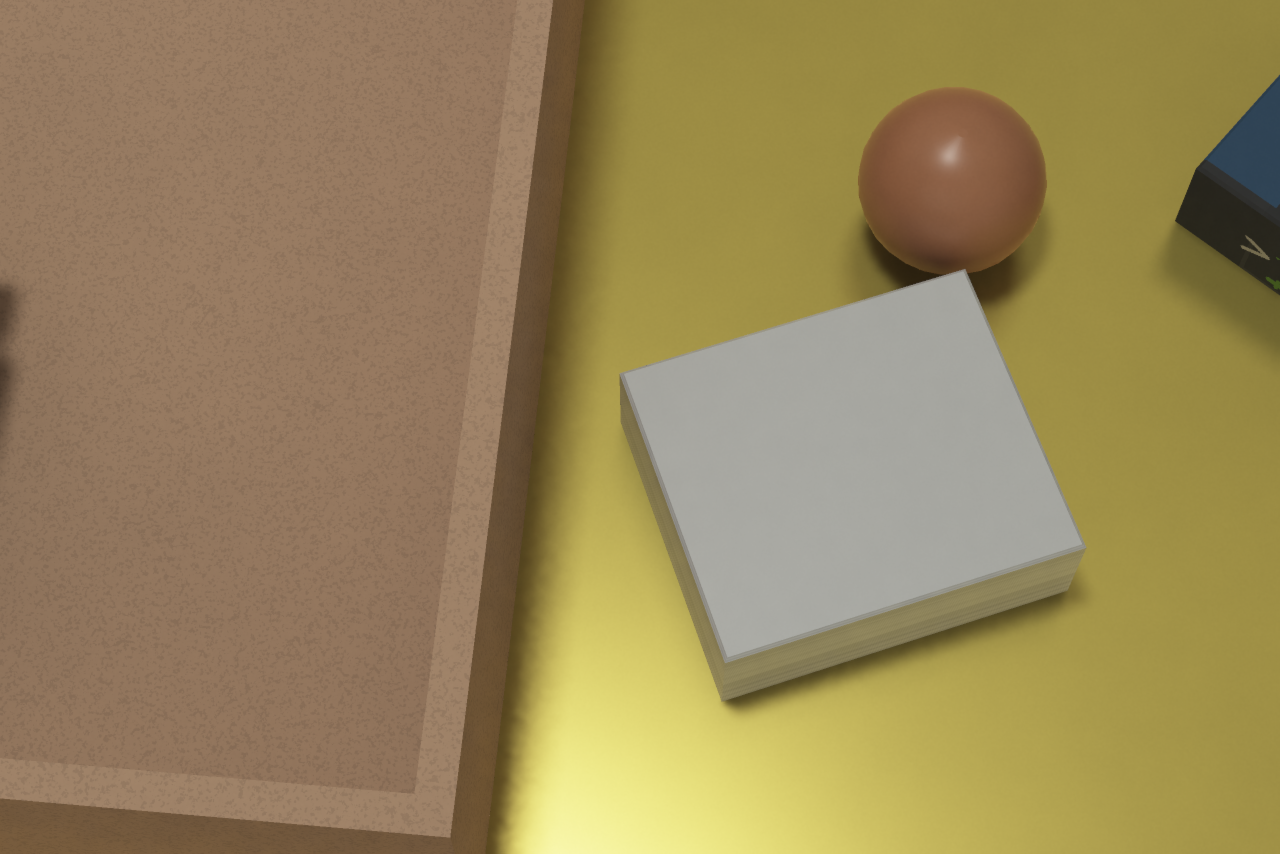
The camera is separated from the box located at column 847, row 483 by 530 millimetres.
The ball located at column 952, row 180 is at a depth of 546 millimetres.
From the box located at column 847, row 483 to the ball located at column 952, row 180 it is 72 millimetres.
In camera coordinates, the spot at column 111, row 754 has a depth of 532 millimetres.
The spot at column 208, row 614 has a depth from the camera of 544 millimetres.
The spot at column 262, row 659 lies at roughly 540 millimetres from the camera.
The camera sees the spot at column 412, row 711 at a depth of 535 millimetres.
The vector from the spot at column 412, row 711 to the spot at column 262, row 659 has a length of 35 millimetres.
